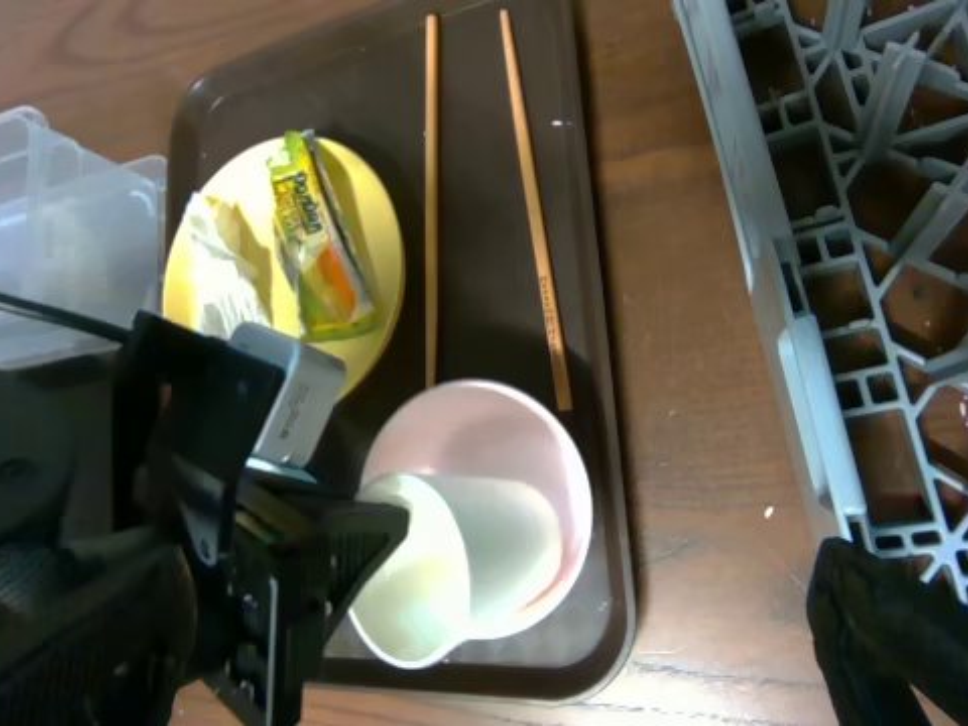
Prompt: Approach-axis distance from fingertips to the yellow plate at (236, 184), please. Report lengths in cm. Round it.
Response: 37 cm.

Prompt: Give the straight-line distance between the cup at (474, 563) and the tool tip. Report lengths in cm. Round it.
Response: 16 cm.

Prompt: Please report the left/right offset of the yellow plate from the gripper. Report lengths in cm. Round it.
Response: 17 cm left.

